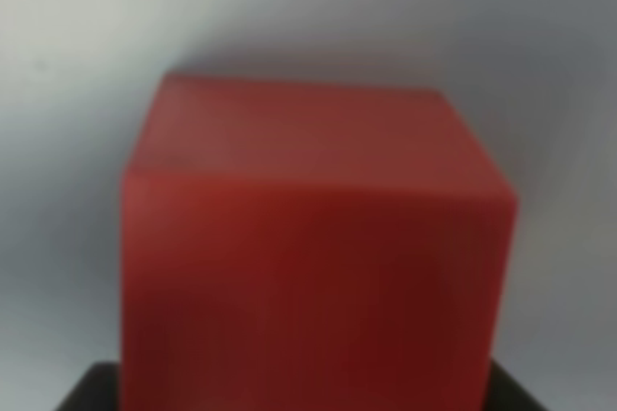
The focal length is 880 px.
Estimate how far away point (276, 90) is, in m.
0.12
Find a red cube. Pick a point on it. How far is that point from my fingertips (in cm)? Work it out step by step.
Where the fingertips would meet: pixel (268, 400), depth ~ 12.0 cm
Red cube: pixel (314, 279), depth ~ 9.3 cm
Ahead = object depth - fingertip depth = 9.3 - 12.0 = -2.7 cm
Right of the fingertips ~ 0.4 cm
Down from the fingertips ~ -1.9 cm
Straight-line distance = sqrt(ahead**2 + right**2 + down**2) = sqrt((-2.7)**2 + 0.4**2 + (-1.9)**2) = 3.3 cm
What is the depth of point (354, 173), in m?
0.09
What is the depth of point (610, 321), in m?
0.13
